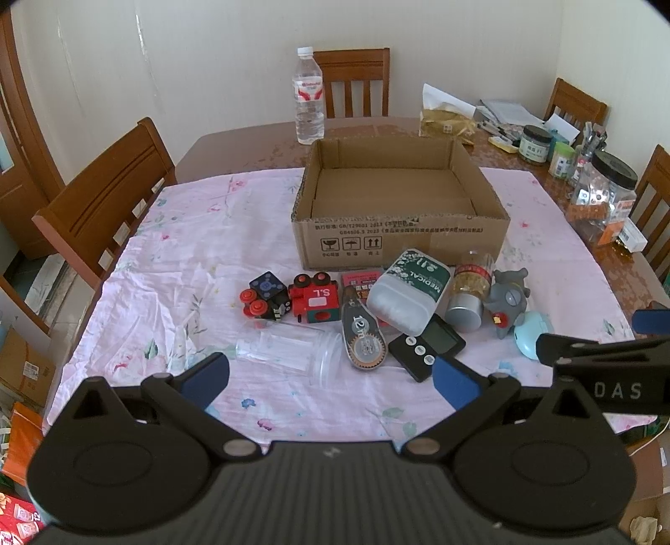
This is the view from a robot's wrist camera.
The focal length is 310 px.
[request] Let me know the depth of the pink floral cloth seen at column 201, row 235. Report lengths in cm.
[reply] 44.2 cm.
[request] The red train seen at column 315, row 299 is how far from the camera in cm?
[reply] 32.1 cm.
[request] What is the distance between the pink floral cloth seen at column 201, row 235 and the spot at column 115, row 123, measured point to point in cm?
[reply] 145.7 cm.
